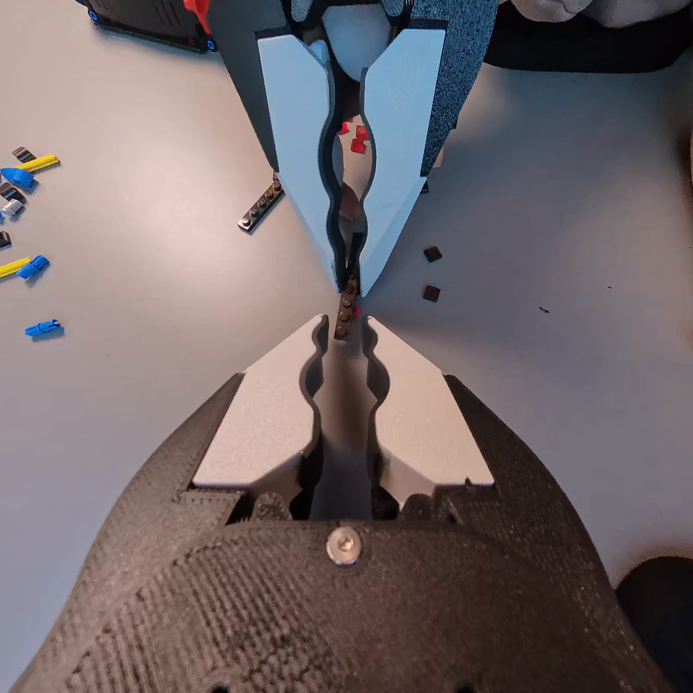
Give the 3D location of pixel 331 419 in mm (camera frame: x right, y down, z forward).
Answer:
(-8, 37, 149)

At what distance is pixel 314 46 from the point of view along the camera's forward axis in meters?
0.112

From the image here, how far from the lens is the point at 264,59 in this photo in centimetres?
10.4

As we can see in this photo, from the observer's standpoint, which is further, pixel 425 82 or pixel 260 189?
pixel 260 189

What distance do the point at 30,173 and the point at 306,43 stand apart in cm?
19.9

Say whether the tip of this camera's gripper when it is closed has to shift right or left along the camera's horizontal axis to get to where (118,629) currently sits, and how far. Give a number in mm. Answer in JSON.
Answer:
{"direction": "left", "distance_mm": 32}

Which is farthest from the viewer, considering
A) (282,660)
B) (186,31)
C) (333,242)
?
(186,31)

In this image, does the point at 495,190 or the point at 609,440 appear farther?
the point at 495,190

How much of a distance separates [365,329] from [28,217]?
21.9 cm

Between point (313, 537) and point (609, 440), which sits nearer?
point (313, 537)

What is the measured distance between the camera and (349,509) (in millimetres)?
137

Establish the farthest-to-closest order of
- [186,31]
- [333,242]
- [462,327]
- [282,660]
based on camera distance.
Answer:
[186,31], [462,327], [333,242], [282,660]

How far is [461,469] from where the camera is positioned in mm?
67

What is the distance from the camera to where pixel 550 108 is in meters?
0.217

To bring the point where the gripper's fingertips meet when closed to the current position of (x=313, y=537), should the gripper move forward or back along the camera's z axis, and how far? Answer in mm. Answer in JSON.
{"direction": "back", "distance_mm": 102}

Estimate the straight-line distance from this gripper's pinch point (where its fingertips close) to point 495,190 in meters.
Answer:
0.140

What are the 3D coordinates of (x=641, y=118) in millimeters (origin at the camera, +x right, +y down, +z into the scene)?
(219, -170, 216)

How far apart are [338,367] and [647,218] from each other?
226 mm

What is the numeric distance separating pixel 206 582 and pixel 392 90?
0.144 m

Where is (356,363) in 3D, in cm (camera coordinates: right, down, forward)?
(0.5, 0.9, 15.8)

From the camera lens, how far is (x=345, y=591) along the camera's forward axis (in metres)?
0.045

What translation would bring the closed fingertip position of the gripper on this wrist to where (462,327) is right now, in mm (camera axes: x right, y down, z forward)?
(66, 4, 13)

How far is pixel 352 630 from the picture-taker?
0.041 metres

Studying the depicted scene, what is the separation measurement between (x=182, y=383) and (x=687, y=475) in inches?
10.26

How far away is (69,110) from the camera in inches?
7.92

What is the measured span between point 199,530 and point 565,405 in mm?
175

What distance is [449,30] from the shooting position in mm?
91
